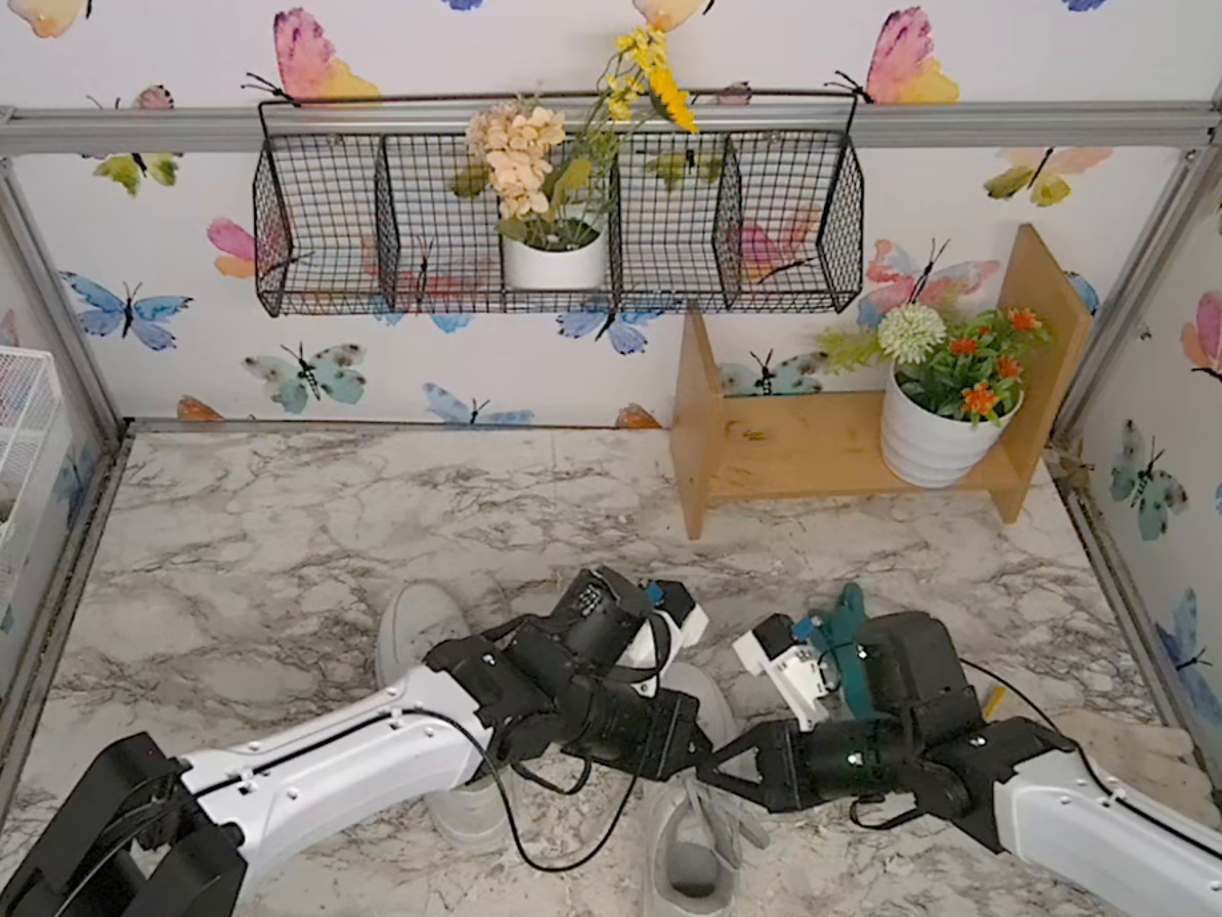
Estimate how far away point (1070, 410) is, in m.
1.229
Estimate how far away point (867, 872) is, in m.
0.889
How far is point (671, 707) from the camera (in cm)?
72.1
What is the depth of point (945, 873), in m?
0.889
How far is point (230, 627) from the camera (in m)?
1.056
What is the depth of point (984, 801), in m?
0.619
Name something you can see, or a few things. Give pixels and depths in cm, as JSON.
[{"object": "white pot orange flowers", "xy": [948, 391], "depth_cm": 102.3}, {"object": "wooden shelf stand", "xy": [771, 447], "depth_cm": 111.5}]
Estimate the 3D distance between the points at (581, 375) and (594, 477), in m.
0.121
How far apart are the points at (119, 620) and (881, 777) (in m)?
0.771
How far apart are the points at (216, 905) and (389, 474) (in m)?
0.787
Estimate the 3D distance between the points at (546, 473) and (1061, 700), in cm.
59.6
